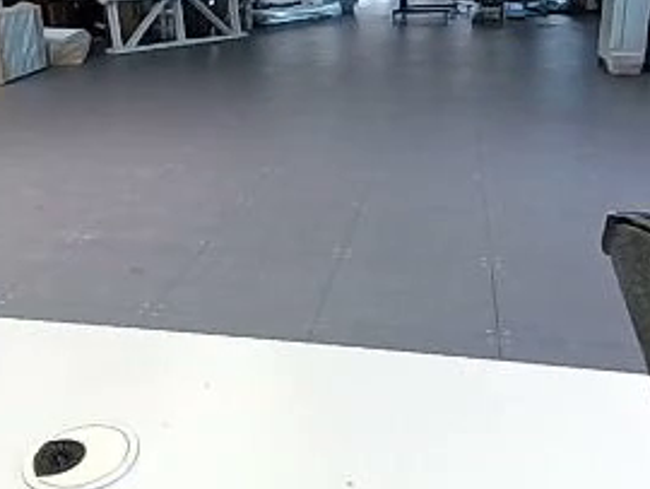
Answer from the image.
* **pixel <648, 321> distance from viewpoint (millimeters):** 92
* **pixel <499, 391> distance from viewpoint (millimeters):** 451
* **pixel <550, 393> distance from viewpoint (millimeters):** 449
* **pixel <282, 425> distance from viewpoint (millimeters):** 419
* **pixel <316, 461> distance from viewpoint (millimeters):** 393
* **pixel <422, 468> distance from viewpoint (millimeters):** 391
